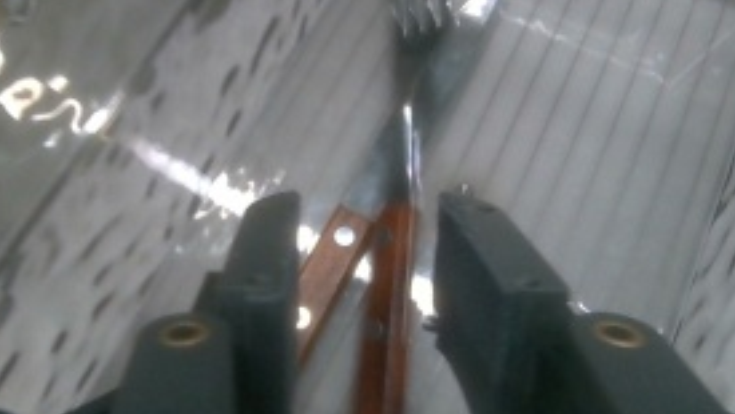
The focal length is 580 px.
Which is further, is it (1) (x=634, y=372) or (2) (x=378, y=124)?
(2) (x=378, y=124)

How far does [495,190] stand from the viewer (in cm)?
19.8

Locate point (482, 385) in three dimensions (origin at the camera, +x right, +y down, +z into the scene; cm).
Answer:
(1.6, 2.5, 8.4)

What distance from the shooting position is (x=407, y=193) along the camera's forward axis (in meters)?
0.193

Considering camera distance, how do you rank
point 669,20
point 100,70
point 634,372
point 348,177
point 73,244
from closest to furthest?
point 634,372
point 73,244
point 100,70
point 348,177
point 669,20

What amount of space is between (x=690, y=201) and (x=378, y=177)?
4.06 inches

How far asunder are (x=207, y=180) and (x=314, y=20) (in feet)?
0.230

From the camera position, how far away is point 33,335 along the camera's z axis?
0.125 metres

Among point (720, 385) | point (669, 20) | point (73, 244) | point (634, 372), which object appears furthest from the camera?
point (669, 20)

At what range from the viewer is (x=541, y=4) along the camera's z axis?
22.2 cm

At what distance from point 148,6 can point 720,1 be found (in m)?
0.207

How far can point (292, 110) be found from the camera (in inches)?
7.90

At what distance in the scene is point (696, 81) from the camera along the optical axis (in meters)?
0.215

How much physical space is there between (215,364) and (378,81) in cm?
15.7

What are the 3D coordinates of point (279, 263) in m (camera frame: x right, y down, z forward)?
(-0.013, 0.008, 0.082)

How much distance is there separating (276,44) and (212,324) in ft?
0.426

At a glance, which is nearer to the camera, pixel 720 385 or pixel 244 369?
pixel 244 369

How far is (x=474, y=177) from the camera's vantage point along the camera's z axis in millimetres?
199

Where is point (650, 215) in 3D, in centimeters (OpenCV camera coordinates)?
(9.2, 0.3, 19.8)

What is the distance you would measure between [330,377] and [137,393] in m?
0.120

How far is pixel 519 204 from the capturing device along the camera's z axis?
19.7cm

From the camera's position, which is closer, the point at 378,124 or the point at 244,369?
the point at 244,369

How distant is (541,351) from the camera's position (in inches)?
3.09
